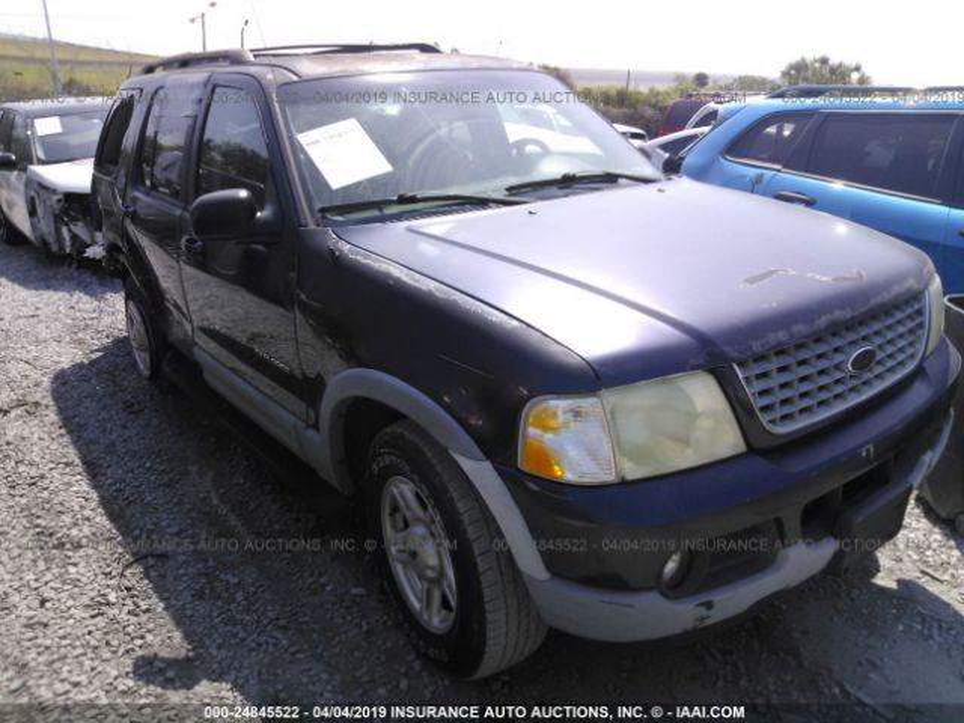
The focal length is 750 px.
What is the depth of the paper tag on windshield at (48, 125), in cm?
884.4
